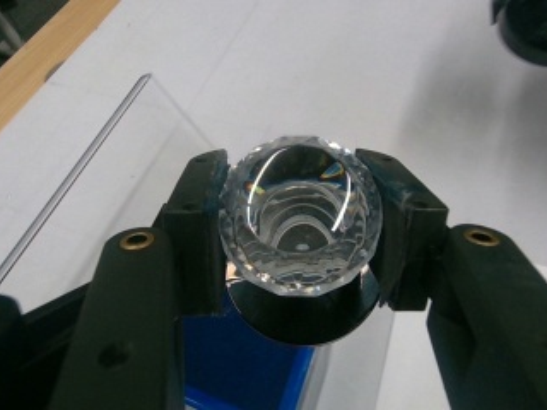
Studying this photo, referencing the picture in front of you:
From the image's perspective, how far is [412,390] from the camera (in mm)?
185

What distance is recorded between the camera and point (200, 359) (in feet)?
0.626

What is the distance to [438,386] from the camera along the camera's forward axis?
0.607 ft

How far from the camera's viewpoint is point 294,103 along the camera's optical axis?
29.0 centimetres

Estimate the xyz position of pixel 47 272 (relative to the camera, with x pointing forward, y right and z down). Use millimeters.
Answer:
(235, -145, 43)

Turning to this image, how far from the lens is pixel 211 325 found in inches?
7.82

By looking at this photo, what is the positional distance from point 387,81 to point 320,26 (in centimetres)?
8.9

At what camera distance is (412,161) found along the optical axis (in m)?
0.252

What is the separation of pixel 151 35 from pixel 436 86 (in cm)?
26.3

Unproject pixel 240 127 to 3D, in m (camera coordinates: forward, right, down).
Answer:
(0.285, -0.026, -0.060)

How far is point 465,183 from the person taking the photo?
0.239 meters

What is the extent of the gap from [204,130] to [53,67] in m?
0.205

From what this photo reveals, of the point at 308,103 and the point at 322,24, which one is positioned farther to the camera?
the point at 322,24

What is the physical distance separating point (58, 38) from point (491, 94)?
423mm

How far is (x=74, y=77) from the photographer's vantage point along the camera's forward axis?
0.337 metres

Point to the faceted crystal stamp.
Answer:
(301, 219)

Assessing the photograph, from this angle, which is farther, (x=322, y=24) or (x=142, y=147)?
(x=322, y=24)
